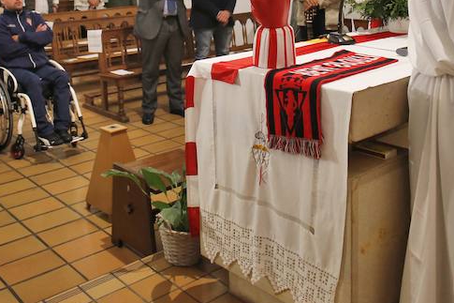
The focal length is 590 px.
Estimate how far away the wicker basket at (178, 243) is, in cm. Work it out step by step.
Edges: (158, 226), (198, 262)
True size ≈ 25.1 cm
Size in pixels = √((198 − 158)² + (262 − 226)²) = 54 px
Depth = focal length × true size / size in pixels = 590 × 25.1 / 54 = 274.2 cm
